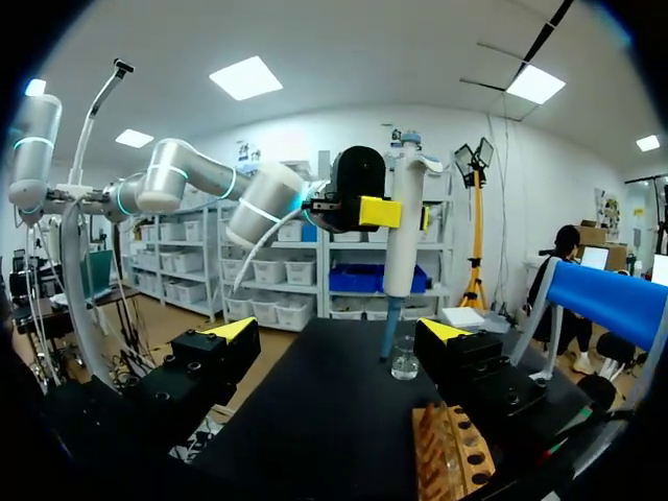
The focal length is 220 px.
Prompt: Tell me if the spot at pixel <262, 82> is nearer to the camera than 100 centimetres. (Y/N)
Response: N

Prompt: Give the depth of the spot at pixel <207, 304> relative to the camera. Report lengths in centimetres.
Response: about 240.6 centimetres

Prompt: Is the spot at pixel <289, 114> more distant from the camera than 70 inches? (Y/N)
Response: Y

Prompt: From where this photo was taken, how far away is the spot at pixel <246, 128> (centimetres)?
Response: about 261.4 centimetres

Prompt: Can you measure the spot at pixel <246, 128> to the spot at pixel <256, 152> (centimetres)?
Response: about 47.4 centimetres

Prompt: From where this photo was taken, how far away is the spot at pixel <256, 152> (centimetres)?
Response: about 258.7 centimetres

